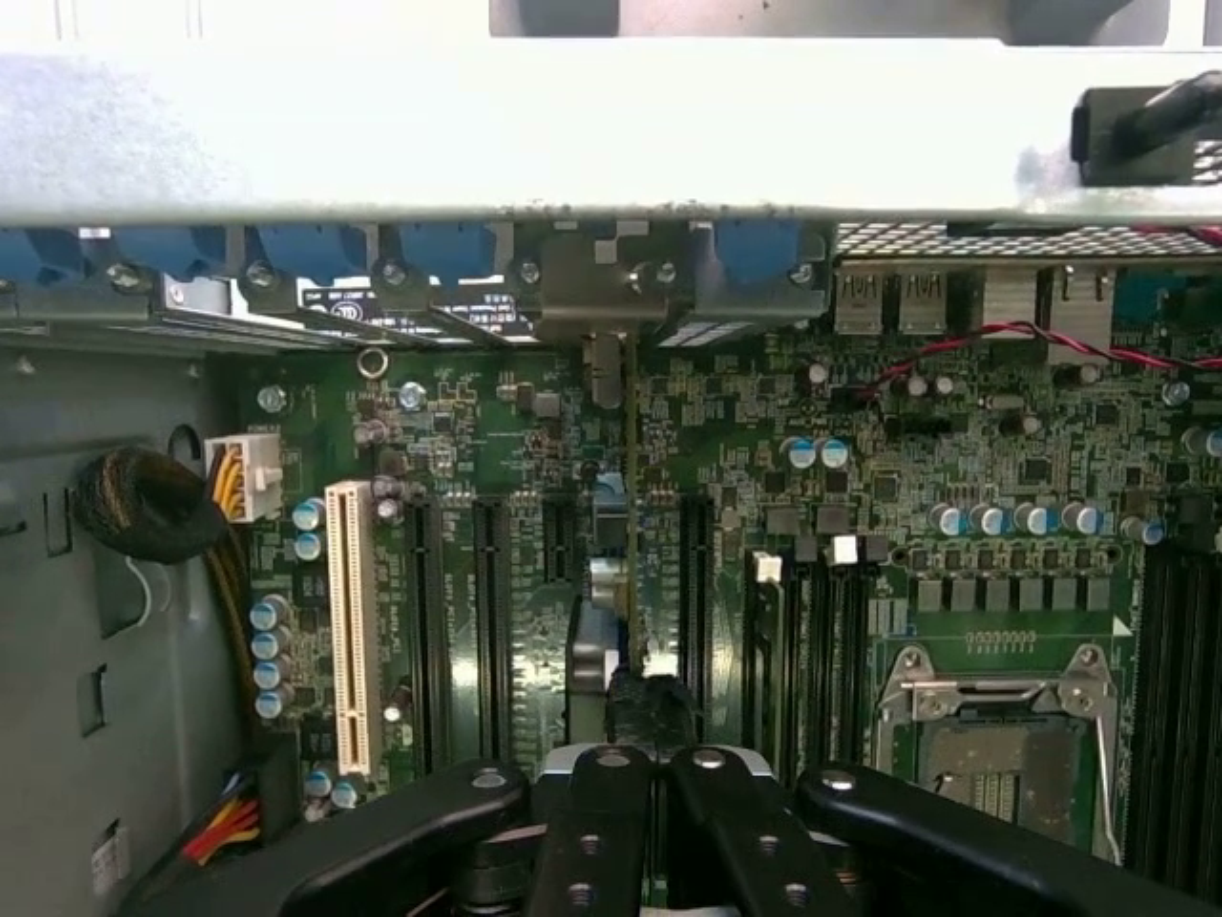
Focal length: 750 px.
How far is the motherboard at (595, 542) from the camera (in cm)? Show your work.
True size ≈ 27.4 cm
Edges: (254, 524), (1146, 573)
Size in pixels = √((1146 − 254)² + (573 − 524)²) = 893 px
Depth = focal length × true size / size in pixels = 750 × 27.4 / 893 = 23.0 cm
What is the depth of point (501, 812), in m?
0.094
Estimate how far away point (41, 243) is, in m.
0.101
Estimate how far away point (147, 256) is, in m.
0.103
